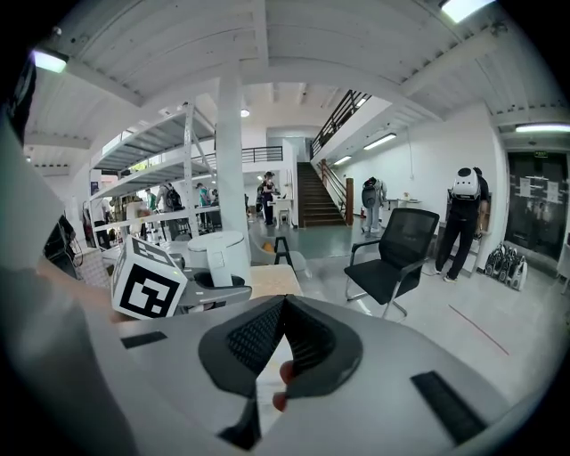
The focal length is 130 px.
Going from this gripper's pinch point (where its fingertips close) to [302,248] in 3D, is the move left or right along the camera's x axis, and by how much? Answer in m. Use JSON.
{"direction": "right", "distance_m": 0.272}

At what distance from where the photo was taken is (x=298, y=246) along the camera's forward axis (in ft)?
7.405

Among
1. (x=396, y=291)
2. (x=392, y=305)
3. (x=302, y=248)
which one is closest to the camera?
(x=396, y=291)

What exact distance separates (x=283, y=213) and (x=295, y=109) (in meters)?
5.690

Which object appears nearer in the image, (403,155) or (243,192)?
(243,192)

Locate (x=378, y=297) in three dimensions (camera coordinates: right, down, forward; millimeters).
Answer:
(602, 444, 716)

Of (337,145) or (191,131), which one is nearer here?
(191,131)

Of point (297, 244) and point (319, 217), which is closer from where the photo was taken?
point (297, 244)

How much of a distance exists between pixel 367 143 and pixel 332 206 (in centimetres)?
224.0

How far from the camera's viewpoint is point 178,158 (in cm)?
77.1

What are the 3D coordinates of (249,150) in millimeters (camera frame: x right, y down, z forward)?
(-1743, -3837, 5865)

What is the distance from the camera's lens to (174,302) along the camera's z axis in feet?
0.332

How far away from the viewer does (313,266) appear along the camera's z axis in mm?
1739

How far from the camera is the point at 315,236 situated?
2.697 metres

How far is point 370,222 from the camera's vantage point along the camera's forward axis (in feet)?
8.951

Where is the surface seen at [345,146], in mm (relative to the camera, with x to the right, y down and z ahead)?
(1765, -2472, 3467)

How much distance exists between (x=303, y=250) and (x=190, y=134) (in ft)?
6.389

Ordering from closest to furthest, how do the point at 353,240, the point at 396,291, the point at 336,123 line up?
1. the point at 396,291
2. the point at 353,240
3. the point at 336,123

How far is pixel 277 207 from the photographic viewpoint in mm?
3326

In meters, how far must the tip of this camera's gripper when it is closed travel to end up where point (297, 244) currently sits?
2.246

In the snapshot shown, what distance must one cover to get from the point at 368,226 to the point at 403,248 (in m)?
2.068

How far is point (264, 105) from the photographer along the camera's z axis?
16.626ft

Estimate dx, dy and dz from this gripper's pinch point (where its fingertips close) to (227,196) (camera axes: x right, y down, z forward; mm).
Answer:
(-595, -393, 1202)

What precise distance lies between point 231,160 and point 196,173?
45.0 centimetres

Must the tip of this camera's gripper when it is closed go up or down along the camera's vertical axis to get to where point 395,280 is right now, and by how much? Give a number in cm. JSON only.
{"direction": "down", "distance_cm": 33.6}

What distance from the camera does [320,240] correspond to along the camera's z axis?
247.4 centimetres

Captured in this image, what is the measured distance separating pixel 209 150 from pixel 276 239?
232.94 inches
